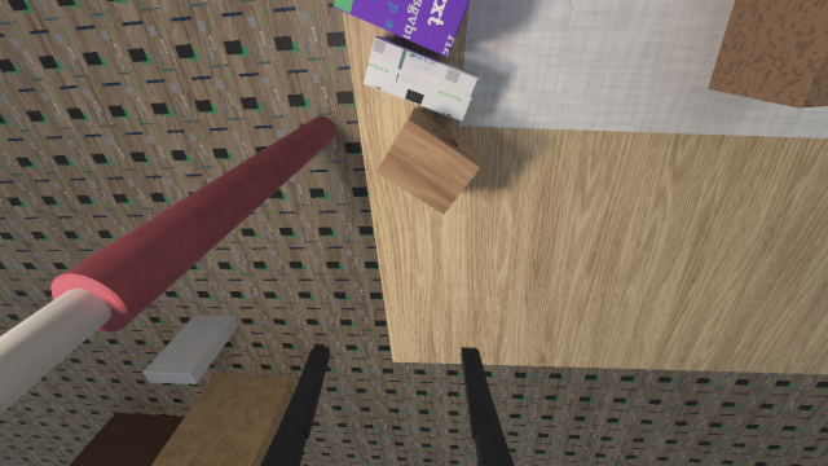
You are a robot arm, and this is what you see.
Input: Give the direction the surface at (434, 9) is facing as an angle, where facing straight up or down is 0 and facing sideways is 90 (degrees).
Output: around 0 degrees
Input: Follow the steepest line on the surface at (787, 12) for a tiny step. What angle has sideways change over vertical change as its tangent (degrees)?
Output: around 0 degrees
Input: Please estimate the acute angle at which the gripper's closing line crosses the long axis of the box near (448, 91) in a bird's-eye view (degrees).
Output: around 19 degrees
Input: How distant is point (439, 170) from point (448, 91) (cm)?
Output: around 5.7 centimeters
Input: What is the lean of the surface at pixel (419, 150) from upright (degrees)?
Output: around 90 degrees
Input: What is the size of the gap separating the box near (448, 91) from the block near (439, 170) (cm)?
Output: around 0.7 centimeters
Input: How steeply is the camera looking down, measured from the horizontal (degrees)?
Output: around 60 degrees
